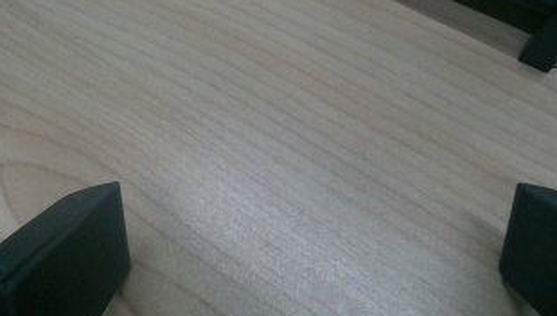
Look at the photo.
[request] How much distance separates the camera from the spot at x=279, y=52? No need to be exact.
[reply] 4 inches
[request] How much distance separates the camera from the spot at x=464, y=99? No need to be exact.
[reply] 4 inches
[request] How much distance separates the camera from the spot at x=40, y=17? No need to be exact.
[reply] 4 inches
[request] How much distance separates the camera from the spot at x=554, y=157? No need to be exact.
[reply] 3 inches
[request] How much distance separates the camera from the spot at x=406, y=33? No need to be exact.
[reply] 4 inches
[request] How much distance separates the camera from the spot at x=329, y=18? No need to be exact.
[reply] 4 inches
